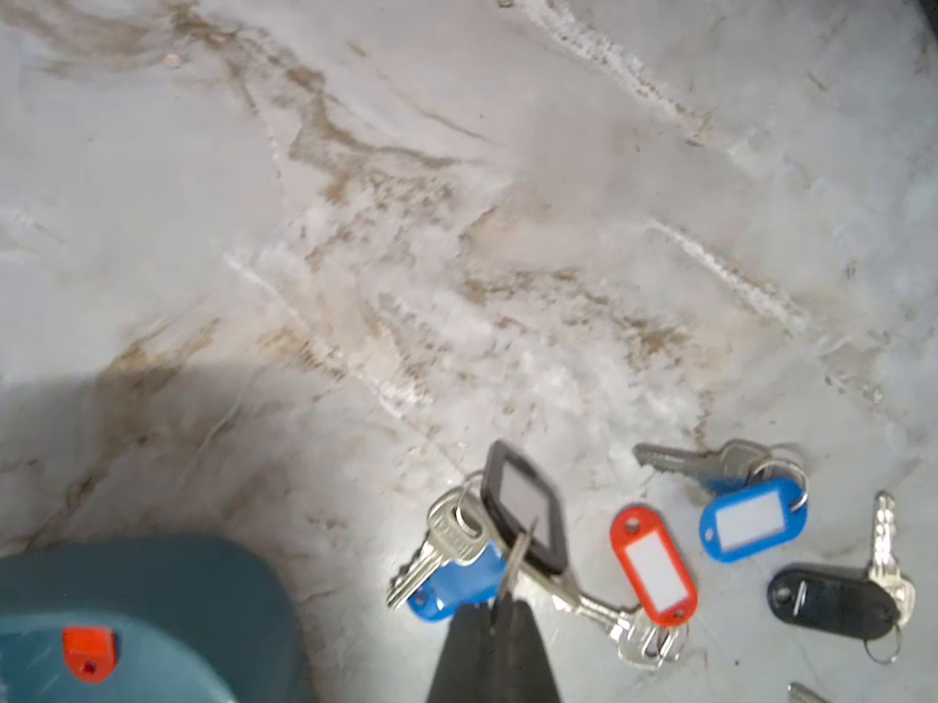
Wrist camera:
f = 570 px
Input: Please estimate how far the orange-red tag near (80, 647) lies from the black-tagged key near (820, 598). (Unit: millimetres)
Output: 299 millimeters
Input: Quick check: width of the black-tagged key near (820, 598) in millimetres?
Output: 24 millimeters
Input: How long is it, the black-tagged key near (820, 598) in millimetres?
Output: 49 millimeters
